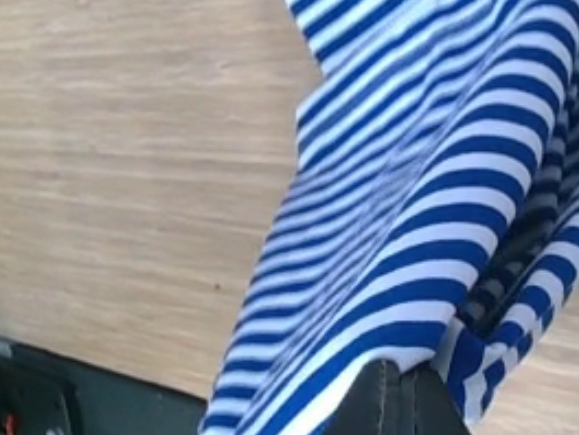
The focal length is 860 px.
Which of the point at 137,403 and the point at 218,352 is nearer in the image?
the point at 218,352

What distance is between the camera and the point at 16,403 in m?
0.591

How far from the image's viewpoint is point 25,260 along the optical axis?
0.556 meters

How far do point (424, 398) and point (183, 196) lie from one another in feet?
1.079

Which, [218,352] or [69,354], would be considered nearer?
[218,352]

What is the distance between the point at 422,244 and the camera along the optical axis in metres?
0.181

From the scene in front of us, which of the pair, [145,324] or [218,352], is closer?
[218,352]

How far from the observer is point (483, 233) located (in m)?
0.183

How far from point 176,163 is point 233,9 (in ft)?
0.287

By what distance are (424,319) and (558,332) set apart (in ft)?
0.504

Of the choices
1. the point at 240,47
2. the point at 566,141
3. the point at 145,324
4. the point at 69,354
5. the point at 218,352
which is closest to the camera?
the point at 566,141

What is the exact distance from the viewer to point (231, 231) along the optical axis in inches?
16.35

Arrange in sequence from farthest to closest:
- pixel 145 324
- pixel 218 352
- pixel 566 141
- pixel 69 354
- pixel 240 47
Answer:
pixel 69 354 > pixel 145 324 > pixel 218 352 > pixel 240 47 > pixel 566 141

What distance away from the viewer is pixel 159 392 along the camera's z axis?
0.488 metres

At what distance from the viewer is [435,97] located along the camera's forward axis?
0.946ft

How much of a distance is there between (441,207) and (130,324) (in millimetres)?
335

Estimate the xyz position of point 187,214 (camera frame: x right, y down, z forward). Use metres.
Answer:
(-0.049, -0.001, 0.434)

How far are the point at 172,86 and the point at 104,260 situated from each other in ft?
0.407

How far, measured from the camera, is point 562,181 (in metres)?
0.236

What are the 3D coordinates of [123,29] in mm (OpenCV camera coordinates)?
(-78, -89, 434)

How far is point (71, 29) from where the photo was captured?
18.23 inches

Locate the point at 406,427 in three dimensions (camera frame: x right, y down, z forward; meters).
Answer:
(0.015, 0.026, 0.105)

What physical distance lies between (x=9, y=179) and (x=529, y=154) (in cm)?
41.1
